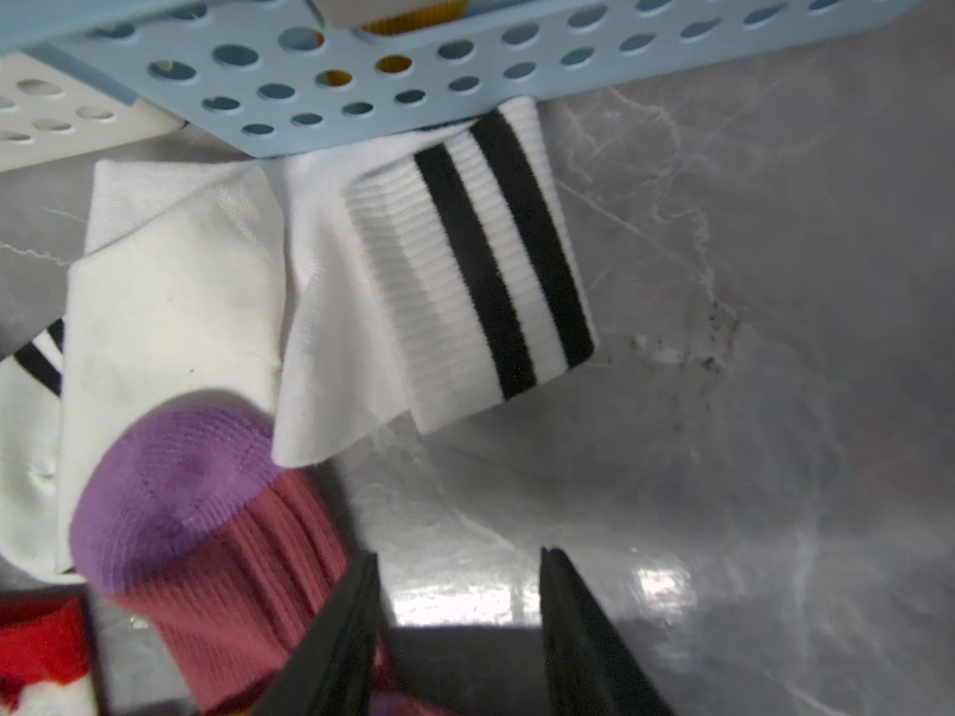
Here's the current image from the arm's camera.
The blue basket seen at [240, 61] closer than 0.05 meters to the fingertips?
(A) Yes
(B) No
(B) No
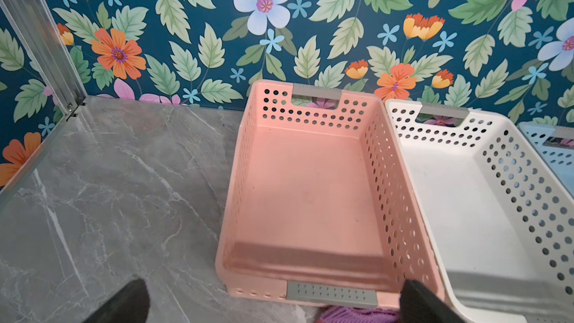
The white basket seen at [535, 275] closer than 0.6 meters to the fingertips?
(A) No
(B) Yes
(B) Yes
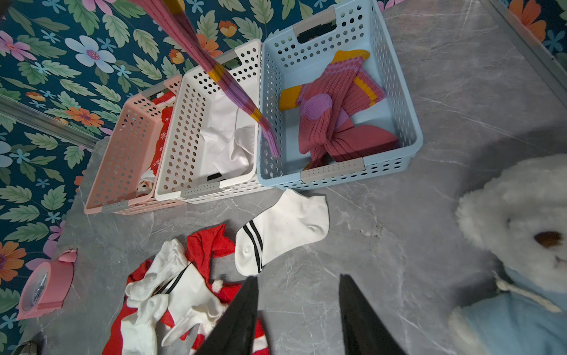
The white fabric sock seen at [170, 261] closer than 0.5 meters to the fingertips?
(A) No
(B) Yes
(B) Yes
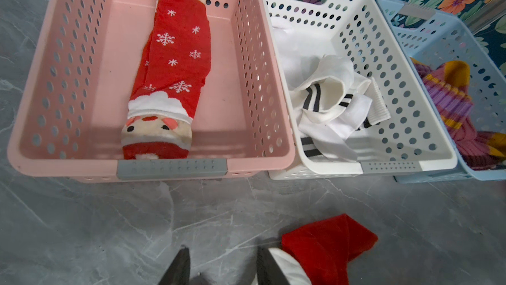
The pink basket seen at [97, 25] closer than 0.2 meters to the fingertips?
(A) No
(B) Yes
(A) No
